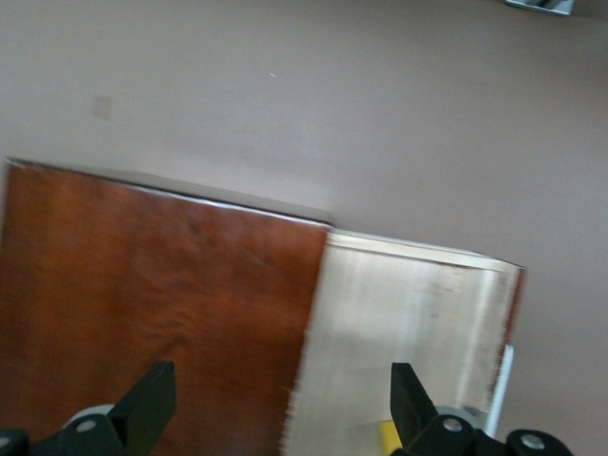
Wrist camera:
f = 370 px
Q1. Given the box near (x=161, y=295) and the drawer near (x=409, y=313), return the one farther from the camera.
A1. drawer

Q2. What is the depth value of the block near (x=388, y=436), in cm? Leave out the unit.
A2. 39.9

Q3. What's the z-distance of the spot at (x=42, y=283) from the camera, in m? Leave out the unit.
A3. 0.292

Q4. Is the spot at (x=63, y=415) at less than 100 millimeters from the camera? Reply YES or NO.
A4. NO.

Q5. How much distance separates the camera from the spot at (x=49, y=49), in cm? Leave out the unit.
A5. 47.7

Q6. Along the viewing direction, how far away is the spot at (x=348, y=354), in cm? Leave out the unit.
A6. 39.3

